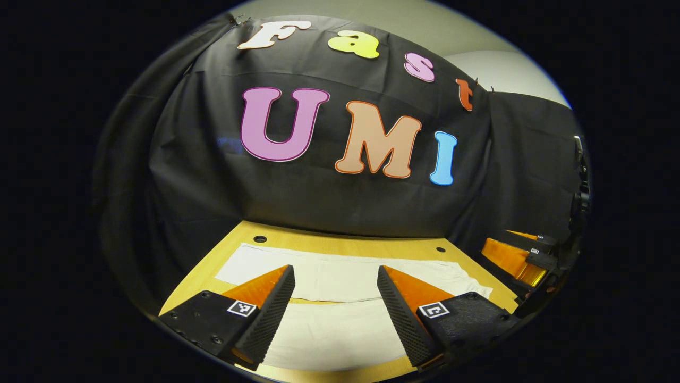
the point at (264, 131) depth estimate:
50 cm.
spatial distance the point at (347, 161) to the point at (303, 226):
34 cm.
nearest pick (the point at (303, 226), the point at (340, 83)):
The point at (340, 83).
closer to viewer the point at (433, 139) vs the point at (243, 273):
The point at (243, 273).
